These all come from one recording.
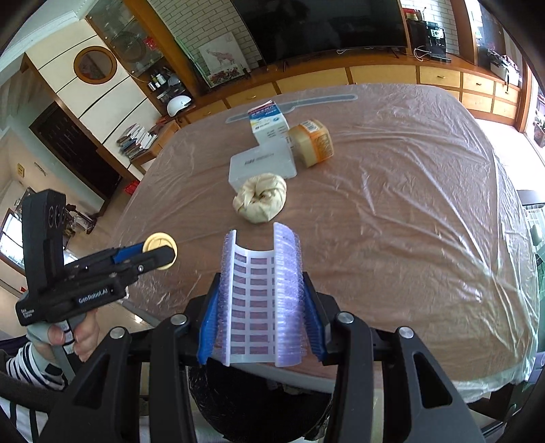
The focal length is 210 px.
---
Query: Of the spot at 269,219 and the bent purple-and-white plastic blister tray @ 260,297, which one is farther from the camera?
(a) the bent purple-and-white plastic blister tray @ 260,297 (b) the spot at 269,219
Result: b
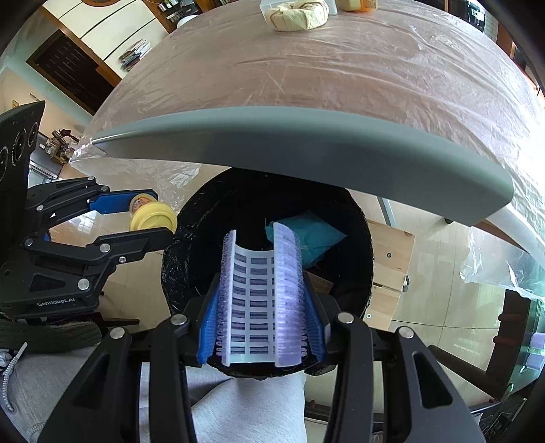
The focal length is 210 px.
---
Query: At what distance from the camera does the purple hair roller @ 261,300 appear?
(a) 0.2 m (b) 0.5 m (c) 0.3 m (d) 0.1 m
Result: d
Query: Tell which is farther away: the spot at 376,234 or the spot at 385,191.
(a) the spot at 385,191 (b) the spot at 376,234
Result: b
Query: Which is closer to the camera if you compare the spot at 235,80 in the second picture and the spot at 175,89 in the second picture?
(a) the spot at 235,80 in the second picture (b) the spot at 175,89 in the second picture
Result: a
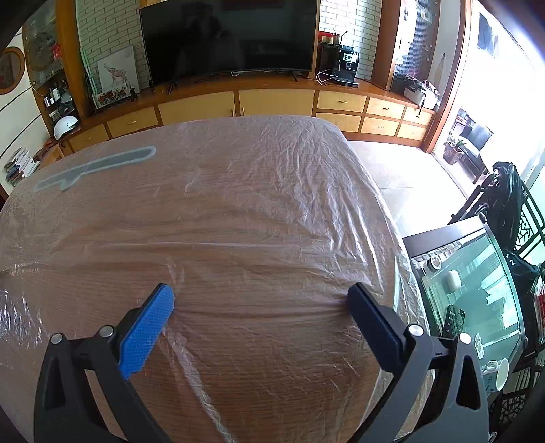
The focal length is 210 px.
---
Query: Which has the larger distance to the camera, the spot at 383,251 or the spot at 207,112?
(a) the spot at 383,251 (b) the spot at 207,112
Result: b
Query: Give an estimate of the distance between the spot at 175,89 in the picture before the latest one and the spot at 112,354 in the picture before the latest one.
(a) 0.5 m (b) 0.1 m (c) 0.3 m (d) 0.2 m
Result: d
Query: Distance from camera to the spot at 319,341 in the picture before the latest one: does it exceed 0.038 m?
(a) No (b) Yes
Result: b
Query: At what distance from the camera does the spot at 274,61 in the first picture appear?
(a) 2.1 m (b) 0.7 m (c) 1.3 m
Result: c
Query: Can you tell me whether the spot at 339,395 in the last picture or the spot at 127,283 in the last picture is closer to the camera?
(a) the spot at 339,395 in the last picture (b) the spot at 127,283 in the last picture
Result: a
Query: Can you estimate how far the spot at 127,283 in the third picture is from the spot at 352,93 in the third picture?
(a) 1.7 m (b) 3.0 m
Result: a
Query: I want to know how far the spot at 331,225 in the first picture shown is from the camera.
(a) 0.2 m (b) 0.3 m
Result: a
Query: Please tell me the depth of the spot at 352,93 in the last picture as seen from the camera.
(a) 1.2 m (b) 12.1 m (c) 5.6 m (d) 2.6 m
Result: a
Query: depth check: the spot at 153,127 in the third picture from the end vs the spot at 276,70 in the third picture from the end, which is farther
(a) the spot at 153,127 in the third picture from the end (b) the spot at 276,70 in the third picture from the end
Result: a
